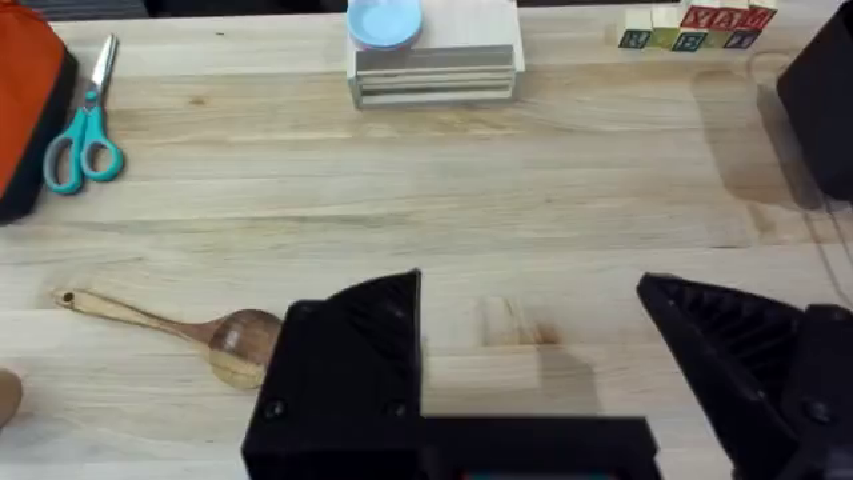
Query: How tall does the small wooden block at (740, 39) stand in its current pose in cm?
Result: 2.3
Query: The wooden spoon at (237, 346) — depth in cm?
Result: 44.6
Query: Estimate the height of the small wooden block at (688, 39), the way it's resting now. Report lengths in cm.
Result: 2.8
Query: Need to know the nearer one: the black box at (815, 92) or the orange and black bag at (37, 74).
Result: black box
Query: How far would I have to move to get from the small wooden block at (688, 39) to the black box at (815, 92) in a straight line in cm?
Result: 14.7
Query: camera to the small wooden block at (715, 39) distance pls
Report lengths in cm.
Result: 55.0
